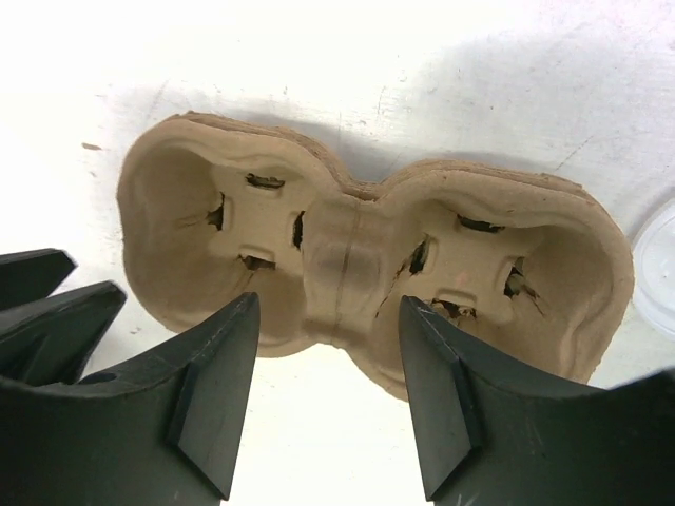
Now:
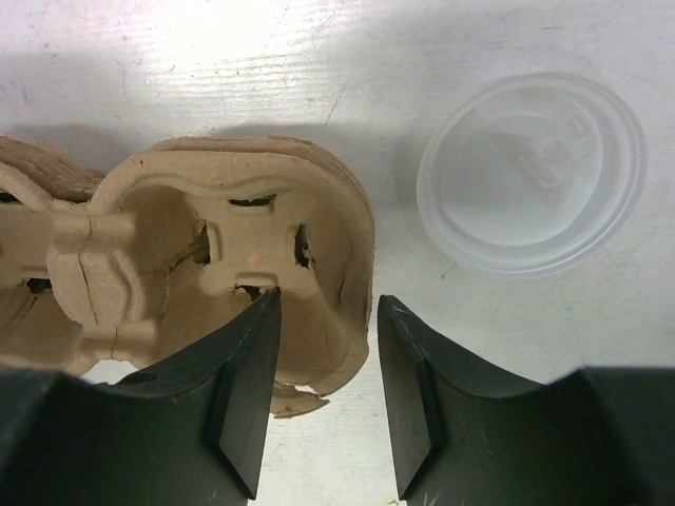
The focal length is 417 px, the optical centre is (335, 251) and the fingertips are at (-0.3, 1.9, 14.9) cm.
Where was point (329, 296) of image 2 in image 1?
[558, 329]
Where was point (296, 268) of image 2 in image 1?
[498, 295]
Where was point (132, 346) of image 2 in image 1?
[350, 336]
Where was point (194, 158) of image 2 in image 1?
[496, 183]
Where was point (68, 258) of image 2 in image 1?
[336, 247]
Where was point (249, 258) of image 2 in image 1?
[456, 277]
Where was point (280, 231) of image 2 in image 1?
[496, 258]
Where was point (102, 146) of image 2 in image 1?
[339, 144]
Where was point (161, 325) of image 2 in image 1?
[374, 322]
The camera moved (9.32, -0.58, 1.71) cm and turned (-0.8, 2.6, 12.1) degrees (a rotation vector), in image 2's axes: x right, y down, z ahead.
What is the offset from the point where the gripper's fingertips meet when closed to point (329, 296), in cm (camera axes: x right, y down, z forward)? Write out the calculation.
In image 1: (558, 329)
Lens distortion: small
Corrected for the turn = (558, 329) rotated by (0.8, -2.6, -12.1) degrees = (544, 276)
Shift in x = 544 - 329 = 215 px
Pixels from centre = 544 - 335 = 209 px
Depth = (focal length × move right - pixels from centre × move ahead) / shift = (417 × 9.32 - 209 × 1.71) / 215 = (3886.44 - 357.39) / 215 = 3529.05 / 215 = 16.4 cm
Right of the camera = (x - centre x) × depth / focal length = (329 - 335) × 16.4 / 417 = -0.2 cm
Down from the camera = (y - centre y) × depth / focal length = (296 - 251) × 16.4 / 417 = 1.8 cm
From the fingertips = (right, down, depth) - fingertips = (-0.2, 1.8, 16.4) - (-0.3, 1.9, 14.9) = (0.1, -0.1, 1.5) cm
Would closing now pinch that exact spot? maybe
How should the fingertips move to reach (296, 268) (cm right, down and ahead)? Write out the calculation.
In image 1: (498, 295)
Lens distortion: small
Corrected for the turn = (498, 295) rotated by (0.8, -2.6, -12.1) degrees = (481, 256)
Shift in x = 481 - 296 = 185 px
Pixels from centre = 481 - 335 = 146 px
Depth = (focal length × move right - pixels from centre × move ahead) / shift = (417 × 9.32 - 146 × 1.71) / 185 = (3886.44 - 249.66) / 185 = 3636.78 / 185 = 19.7 cm
Right of the camera = (x - centre x) × depth / focal length = (296 - 335) × 19.7 / 417 = -1.8 cm
Down from the camera = (y - centre y) × depth / focal length = (268 - 251) × 19.7 / 417 = 0.8 cm
From the fingertips = (right, down, depth) - fingertips = (-1.8, 0.8, 19.7) - (-0.3, 1.9, 14.9) = (-1.5, -1.1, 4.8) cm
Would closing now pinch that exact spot? no
